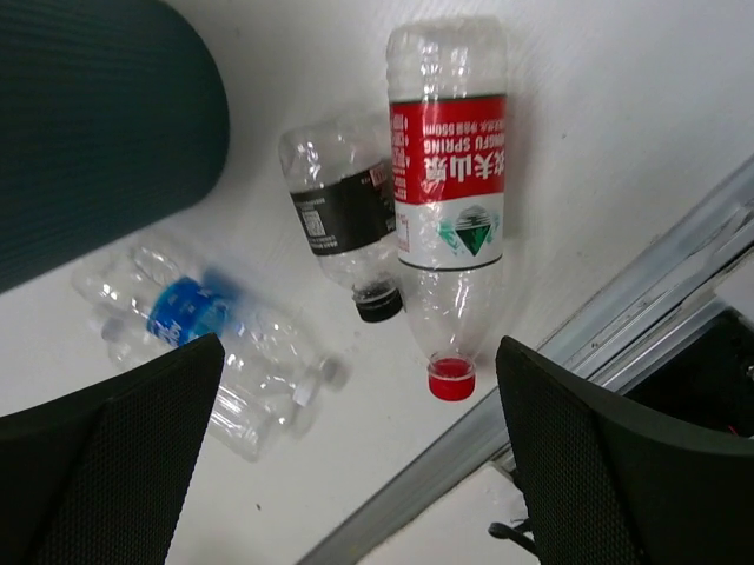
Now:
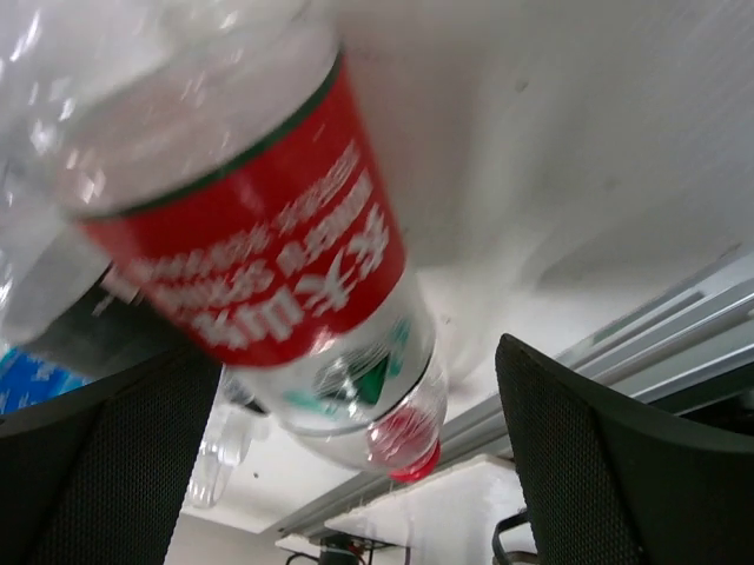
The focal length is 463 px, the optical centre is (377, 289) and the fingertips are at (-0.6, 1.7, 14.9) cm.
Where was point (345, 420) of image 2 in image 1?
[459, 258]
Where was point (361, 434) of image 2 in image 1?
[459, 275]
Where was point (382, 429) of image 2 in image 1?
[469, 280]
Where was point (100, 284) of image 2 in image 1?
[368, 171]
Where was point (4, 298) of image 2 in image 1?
[315, 172]
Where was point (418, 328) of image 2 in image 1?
[500, 232]
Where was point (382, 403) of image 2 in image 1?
[478, 258]
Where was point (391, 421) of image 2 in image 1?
[476, 277]
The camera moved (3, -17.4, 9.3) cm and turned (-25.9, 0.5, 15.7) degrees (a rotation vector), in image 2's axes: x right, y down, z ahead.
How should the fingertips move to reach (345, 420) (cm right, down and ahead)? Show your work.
In image 1: (459, 258)
Lens distortion: small
With the camera's turn undone = (459, 258) rotated by (25.9, -0.5, -15.7) degrees = (422, 2)
Disparity in y = 2 − 420 = -418 px
Pixels from centre = 2 − 289 = -287 px
Depth = (focal length × move down − pixels from centre × move ahead) ÷ disparity = (463 × (-17.4) − (-287) × 9.3) ÷ (-418) = (-8056.2 − (-2669.1)) ÷ (-418) = -5387.1 ÷ (-418) = 12.9 cm
Right of the camera = (x − centre x) × depth ÷ focal length = (345 − 377) × 12.9 ÷ 463 = -0.9 cm
Down from the camera = (y − centre y) × depth ÷ focal length = (420 − 289) × 12.9 ÷ 463 = 3.6 cm
Offset = (right, down, depth) − fingertips = (-0.9, 3.6, 12.9) − (-0.6, 1.7, 14.9) = (-0.3, 1.9, -2.0) cm
Is that point where the fingertips would close? maybe
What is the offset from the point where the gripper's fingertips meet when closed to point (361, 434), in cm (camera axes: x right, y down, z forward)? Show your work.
In image 1: (459, 275)
Lens distortion: small
With the camera's turn undone = (459, 275) rotated by (25.9, -0.5, -15.7) degrees = (427, 24)
Disparity in y = 24 − 434 = -410 px
Pixels from centre = 24 − 289 = -265 px
Depth = (focal length × move down − pixels from centre × move ahead) ÷ disparity = (463 × (-17.4) − (-265) × 9.3) ÷ (-410) = (-8056.2 − (-2464.5)) ÷ (-410) = -5591.7 ÷ (-410) = 13.6 cm
Right of the camera = (x − centre x) × depth ÷ focal length = (361 − 377) × 13.6 ÷ 463 = -0.5 cm
Down from the camera = (y − centre y) × depth ÷ focal length = (434 − 289) × 13.6 ÷ 463 = 4.3 cm
Offset = (right, down, depth) − fingertips = (-0.5, 4.3, 13.6) − (-0.6, 1.7, 14.9) = (0.1, 2.6, -1.3) cm
Is that point where the fingertips would close? maybe
